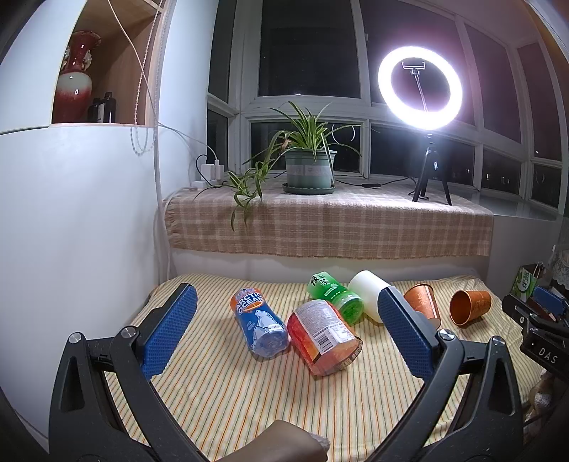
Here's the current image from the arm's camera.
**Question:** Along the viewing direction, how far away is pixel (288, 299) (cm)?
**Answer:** 44.5 cm, roughly.

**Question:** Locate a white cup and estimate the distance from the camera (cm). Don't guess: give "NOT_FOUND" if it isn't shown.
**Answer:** (366, 291), 36.8 cm

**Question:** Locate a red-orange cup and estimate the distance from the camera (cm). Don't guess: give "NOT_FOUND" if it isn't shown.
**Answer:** (322, 341), 24.3 cm

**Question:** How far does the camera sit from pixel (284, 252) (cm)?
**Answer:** Close to 50.5 cm.

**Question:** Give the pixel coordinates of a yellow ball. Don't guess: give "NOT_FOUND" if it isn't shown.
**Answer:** NOT_FOUND

